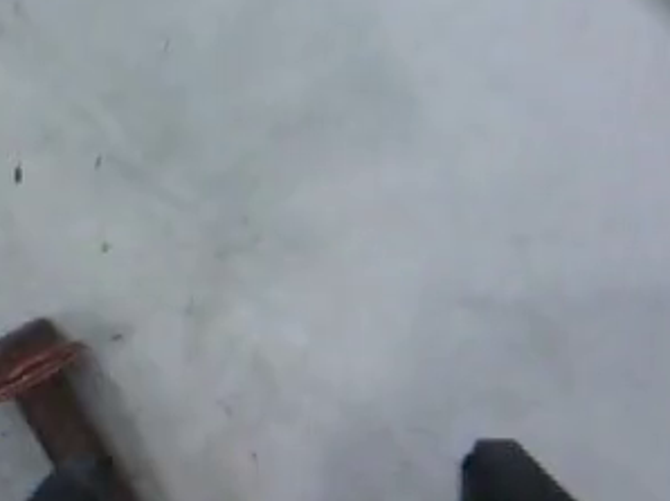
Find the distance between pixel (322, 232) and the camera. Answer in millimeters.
It's 196 mm away.
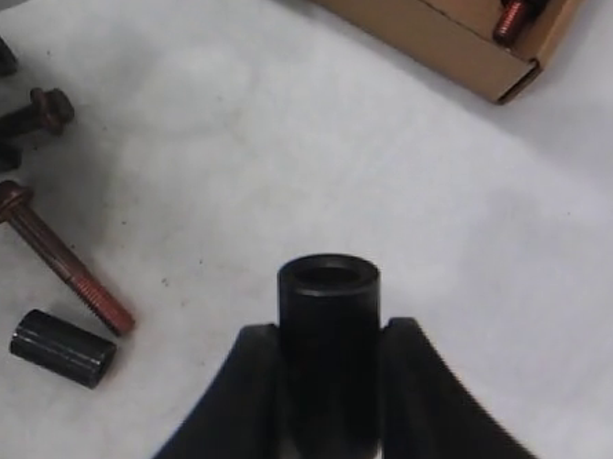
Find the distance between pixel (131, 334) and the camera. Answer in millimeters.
It's 260 mm away.
